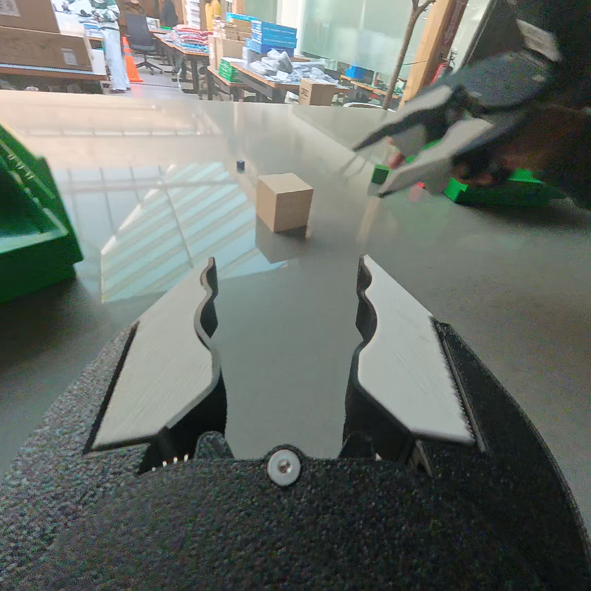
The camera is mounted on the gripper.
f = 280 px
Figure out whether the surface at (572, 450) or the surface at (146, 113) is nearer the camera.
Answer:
The surface at (572, 450)
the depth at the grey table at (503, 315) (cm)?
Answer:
29.2 centimeters
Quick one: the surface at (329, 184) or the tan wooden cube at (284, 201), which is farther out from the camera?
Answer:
The surface at (329, 184)
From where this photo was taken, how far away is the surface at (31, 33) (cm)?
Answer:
162.8 centimeters
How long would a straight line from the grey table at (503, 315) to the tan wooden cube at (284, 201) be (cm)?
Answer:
26.2 centimeters
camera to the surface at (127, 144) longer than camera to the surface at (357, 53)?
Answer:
No
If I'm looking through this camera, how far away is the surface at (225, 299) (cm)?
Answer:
25.8 centimeters
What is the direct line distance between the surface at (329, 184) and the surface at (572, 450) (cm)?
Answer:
42.7 centimeters
